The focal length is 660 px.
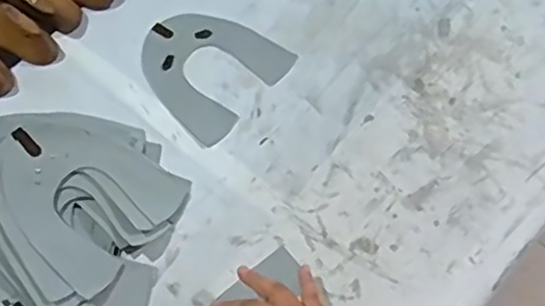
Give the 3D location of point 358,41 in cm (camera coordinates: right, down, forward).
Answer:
(10.1, -13.2, 79.4)

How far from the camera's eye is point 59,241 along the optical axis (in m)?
0.644

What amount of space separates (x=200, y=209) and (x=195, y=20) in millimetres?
252

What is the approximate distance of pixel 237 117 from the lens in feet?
2.462

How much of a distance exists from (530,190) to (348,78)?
232 mm

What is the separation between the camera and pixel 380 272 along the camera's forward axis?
0.657m

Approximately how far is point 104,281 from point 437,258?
32.9 centimetres

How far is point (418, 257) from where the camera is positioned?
0.661 meters

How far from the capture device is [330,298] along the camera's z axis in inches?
25.56

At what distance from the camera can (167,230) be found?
675 mm

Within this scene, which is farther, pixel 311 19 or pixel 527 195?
pixel 311 19

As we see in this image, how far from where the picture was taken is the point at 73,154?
674 mm

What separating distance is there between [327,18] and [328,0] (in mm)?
26

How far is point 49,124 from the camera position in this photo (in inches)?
26.57

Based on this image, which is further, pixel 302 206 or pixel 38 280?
pixel 302 206

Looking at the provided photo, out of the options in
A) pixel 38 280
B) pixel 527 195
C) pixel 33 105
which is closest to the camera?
pixel 38 280

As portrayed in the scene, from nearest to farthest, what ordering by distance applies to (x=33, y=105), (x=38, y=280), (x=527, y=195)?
(x=38, y=280) < (x=527, y=195) < (x=33, y=105)

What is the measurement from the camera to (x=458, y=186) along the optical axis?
701 mm

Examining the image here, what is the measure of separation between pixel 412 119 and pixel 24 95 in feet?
1.475

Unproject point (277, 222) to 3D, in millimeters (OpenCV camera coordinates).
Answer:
(5, 72, 686)

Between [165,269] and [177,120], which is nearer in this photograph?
[165,269]

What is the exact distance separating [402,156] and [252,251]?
7.60 inches

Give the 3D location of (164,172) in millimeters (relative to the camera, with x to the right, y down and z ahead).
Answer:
(-116, 21, 710)
